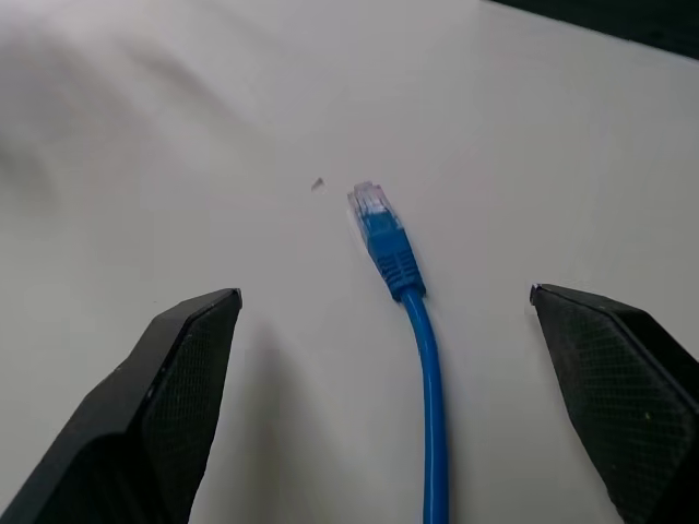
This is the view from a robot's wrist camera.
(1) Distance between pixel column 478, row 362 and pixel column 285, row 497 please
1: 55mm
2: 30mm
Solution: 1
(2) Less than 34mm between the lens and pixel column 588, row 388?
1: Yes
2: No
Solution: 2
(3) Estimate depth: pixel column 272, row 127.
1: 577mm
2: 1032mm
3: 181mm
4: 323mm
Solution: 3
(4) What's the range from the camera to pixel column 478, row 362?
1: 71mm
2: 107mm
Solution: 2
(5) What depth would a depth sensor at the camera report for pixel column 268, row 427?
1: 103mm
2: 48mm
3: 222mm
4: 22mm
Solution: 1
